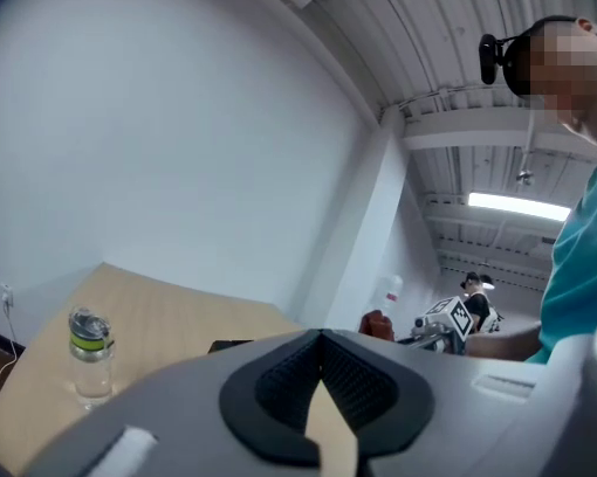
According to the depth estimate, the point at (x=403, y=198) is 2.27 metres from the camera.
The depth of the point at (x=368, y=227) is 1.32 metres.
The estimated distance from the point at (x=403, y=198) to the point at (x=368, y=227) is 1.45 metres.
